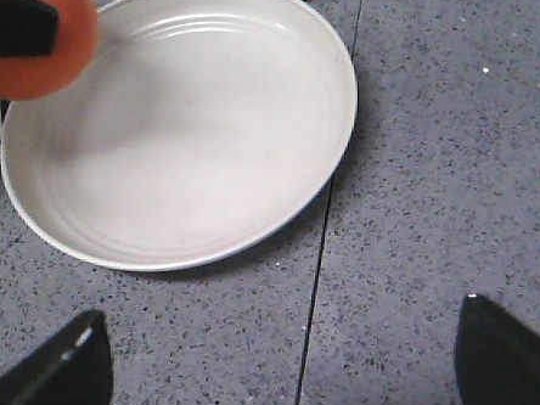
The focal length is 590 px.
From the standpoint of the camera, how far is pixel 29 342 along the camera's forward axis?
0.293 meters

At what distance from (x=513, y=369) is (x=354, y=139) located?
0.784 ft

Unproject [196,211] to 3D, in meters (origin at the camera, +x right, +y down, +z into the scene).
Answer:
(-0.038, 0.004, 0.312)

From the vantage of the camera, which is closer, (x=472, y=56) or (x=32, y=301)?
(x=32, y=301)

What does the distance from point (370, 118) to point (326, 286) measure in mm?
101

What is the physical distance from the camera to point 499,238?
0.277 metres

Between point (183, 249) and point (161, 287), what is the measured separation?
0.021 metres

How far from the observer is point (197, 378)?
0.269 metres

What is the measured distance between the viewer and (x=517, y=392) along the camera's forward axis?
0.090m

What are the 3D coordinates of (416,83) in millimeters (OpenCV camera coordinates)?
(83, -67, 333)

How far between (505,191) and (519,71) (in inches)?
3.12

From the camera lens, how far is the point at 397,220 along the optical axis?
291mm

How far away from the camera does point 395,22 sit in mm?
360

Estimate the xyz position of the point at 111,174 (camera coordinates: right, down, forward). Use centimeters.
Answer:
(-8.8, -1.6, 33.5)

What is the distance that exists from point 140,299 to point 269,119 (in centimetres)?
12.0

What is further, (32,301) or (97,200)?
(97,200)

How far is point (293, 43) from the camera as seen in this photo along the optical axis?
0.351m

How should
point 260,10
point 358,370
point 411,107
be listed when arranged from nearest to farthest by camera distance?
1. point 358,370
2. point 411,107
3. point 260,10

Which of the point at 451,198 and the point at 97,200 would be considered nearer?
the point at 451,198

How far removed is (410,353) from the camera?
0.258 m

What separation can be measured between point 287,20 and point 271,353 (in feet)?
0.638

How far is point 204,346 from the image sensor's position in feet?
0.906

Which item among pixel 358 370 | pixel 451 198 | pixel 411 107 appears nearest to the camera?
pixel 358 370
